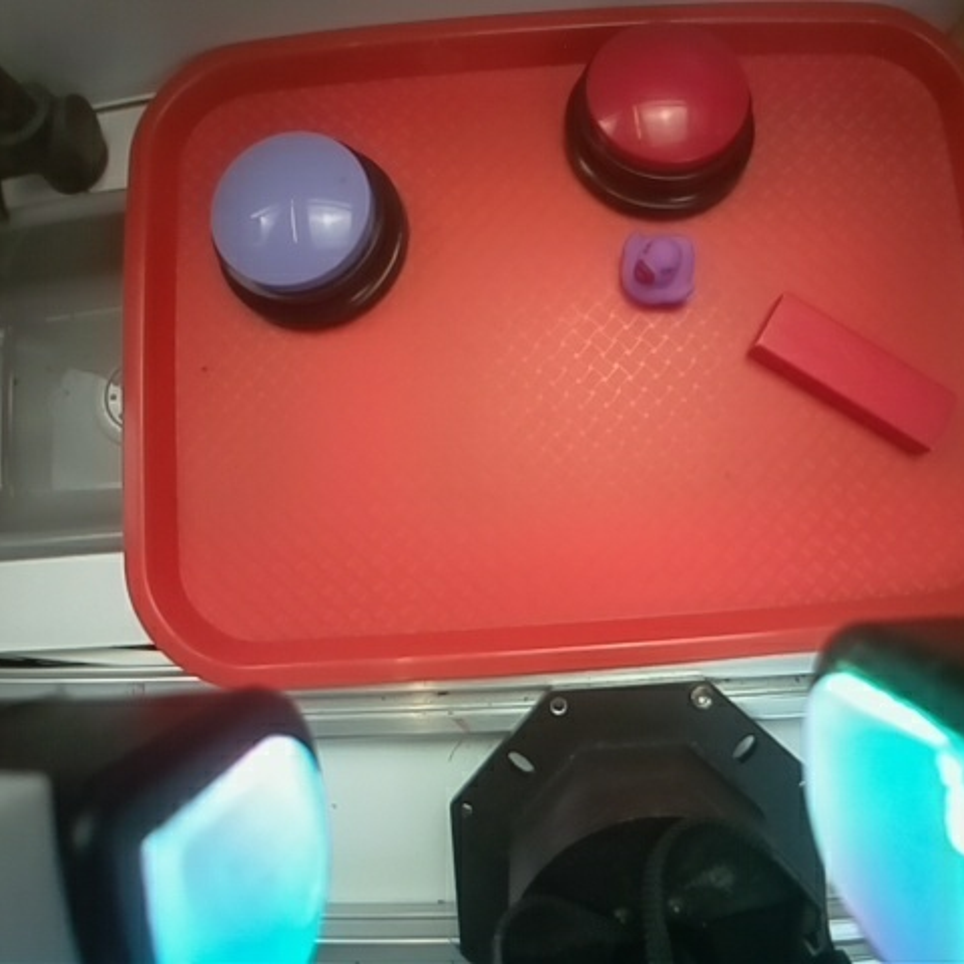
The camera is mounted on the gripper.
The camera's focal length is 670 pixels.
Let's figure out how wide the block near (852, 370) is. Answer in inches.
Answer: Approx. 1.3 inches.
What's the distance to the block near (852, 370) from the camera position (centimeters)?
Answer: Approx. 29.3 centimeters.
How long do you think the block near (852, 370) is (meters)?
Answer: Approx. 0.096 meters.
